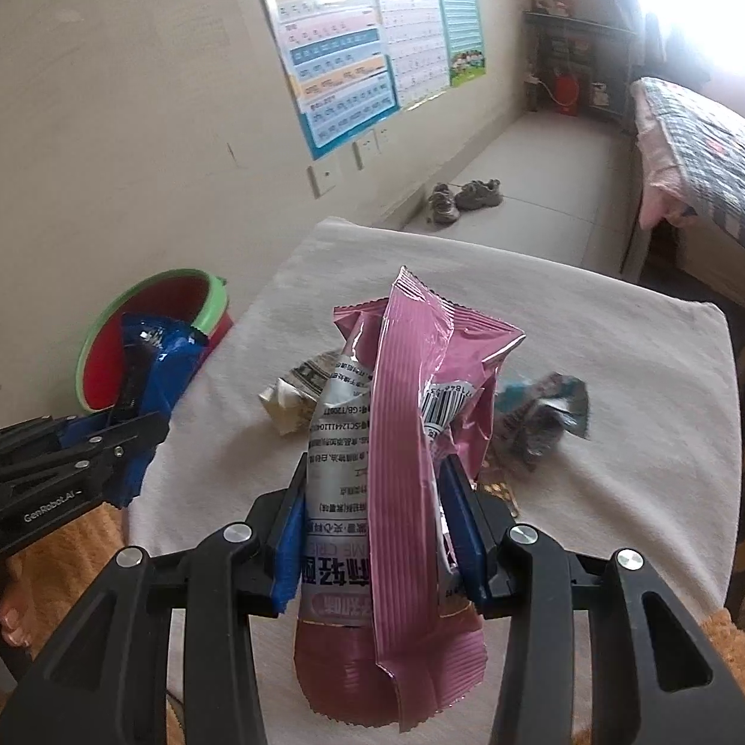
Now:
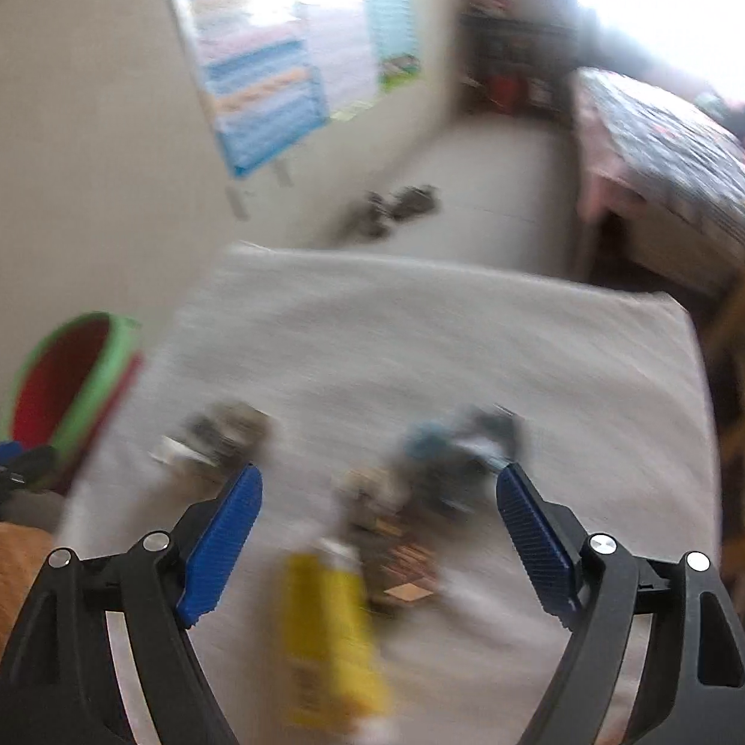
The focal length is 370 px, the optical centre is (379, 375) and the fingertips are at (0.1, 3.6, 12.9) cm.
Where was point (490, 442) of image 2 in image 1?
[563, 400]
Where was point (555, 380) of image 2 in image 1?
[611, 361]
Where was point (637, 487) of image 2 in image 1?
[676, 460]
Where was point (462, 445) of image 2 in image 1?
[540, 399]
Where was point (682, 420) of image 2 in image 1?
[716, 410]
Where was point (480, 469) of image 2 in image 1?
[552, 422]
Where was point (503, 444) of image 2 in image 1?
[573, 403]
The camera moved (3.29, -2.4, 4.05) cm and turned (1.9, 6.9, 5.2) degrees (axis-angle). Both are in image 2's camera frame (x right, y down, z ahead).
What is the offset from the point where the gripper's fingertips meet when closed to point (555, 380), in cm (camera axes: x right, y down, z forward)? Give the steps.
Same point in image 1: (611, 361)
Lens distortion: too large to triangulate
Depth: about 26.3 cm
Right of the camera: about 13.6 cm
Down from the camera: about 0.4 cm
From the fingertips = (right, down, depth) - fingertips = (13.6, 0.4, 26.3) - (0.1, 3.6, 12.9) = (13.5, -3.2, 13.4) cm
Is that point where the fingertips would close? no
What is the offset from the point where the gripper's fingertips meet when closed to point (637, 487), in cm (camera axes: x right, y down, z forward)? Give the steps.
Same point in image 1: (676, 460)
Lens distortion: too large to triangulate
Depth: about 20.4 cm
Right of the camera: about 18.2 cm
Down from the camera: about 7.9 cm
From the fingertips = (right, down, depth) - fingertips = (18.2, 7.9, 20.4) - (0.1, 3.6, 12.9) = (18.1, 4.3, 7.5) cm
Is that point where the fingertips would close? no
